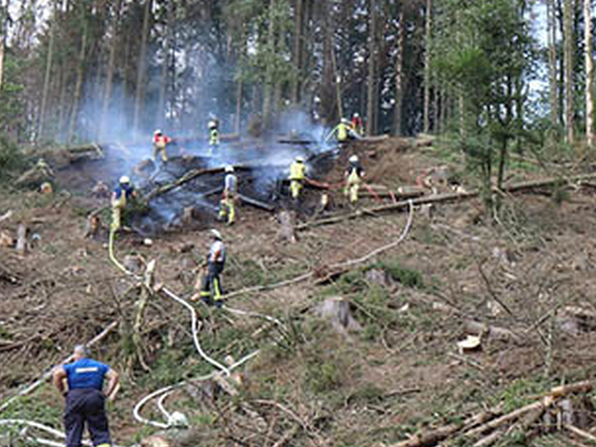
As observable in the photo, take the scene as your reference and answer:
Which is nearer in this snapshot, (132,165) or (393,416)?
(393,416)

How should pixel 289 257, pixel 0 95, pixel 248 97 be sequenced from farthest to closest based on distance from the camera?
pixel 248 97 > pixel 0 95 > pixel 289 257

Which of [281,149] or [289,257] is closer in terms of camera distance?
[289,257]

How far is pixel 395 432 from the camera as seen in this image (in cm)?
794

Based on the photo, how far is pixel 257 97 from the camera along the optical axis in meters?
40.9

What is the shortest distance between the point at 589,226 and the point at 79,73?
3326 centimetres

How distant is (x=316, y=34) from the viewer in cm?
4356

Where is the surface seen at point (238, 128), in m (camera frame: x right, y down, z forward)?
(-2.53, -4.12, 39.24)

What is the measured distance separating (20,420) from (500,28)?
10.7m

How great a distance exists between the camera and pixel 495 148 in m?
17.1

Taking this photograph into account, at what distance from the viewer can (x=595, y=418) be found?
23.8ft

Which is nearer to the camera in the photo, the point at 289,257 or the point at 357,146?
the point at 289,257

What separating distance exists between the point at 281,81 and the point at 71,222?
1488 cm

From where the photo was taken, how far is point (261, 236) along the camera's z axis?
1862 cm

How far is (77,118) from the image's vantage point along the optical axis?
150 ft

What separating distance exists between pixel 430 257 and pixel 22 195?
11.4 m

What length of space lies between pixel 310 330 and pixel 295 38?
28207 millimetres

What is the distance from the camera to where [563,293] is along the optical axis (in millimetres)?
10332

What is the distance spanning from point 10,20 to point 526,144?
2482 centimetres

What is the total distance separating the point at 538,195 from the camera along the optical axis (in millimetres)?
18135

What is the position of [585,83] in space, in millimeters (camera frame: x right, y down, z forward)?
(8860, -4334, 26848)

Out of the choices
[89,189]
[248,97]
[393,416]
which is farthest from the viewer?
[248,97]

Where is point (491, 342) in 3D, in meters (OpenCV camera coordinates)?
(2.25, 1.38, 10.28)
